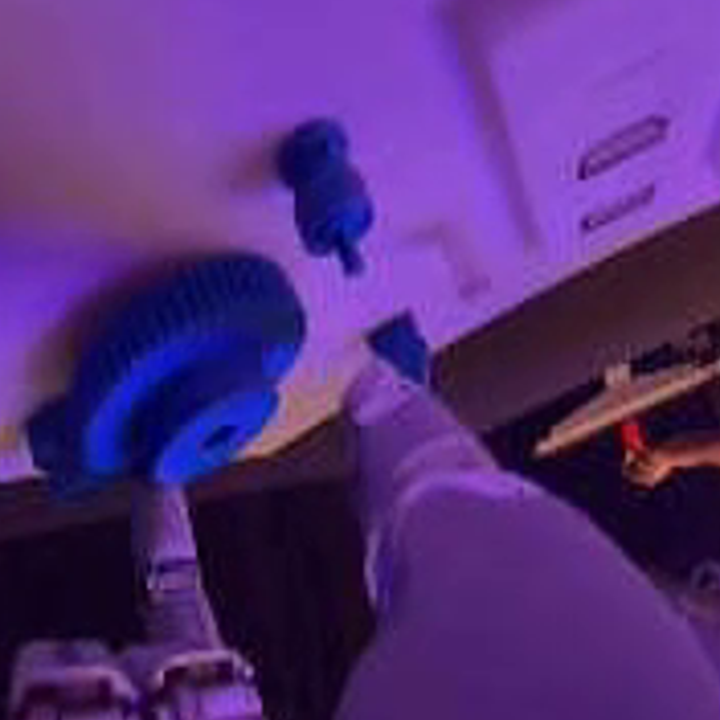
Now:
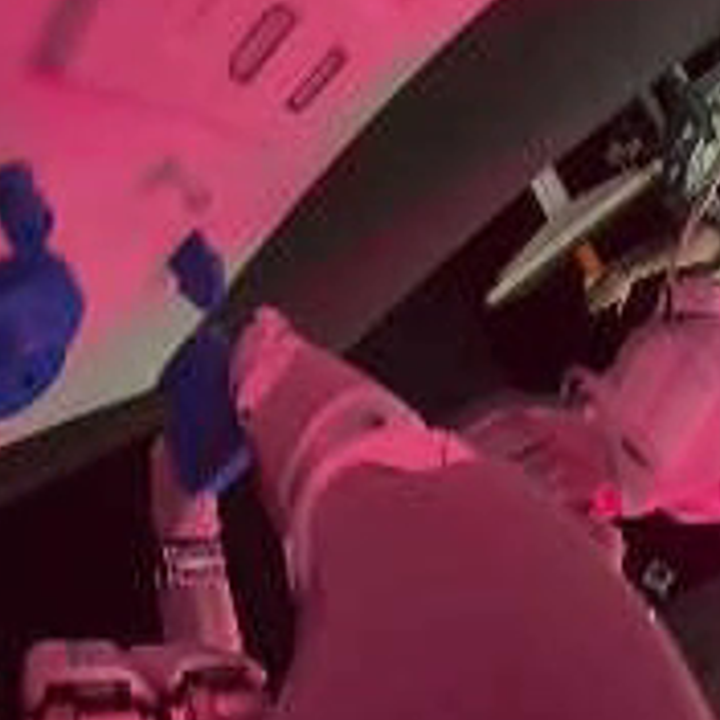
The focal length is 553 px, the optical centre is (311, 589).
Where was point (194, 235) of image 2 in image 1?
[405, 317]
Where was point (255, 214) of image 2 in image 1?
[474, 319]
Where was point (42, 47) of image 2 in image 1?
out of view
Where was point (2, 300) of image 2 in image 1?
[237, 303]
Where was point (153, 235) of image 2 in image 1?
[380, 300]
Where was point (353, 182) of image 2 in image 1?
[537, 317]
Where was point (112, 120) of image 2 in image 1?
[451, 143]
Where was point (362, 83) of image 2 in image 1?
[627, 228]
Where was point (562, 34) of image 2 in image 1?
out of view
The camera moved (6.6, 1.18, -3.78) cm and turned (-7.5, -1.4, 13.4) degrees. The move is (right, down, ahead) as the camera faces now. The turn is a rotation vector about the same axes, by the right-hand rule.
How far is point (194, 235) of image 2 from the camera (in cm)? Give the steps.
Same point in image 1: (405, 317)
Lens distortion: too large to triangulate
Depth ~ 21.0 cm
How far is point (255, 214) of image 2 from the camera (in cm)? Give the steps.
Same point in image 1: (474, 319)
Lens distortion: too large to triangulate
Depth ~ 23.4 cm
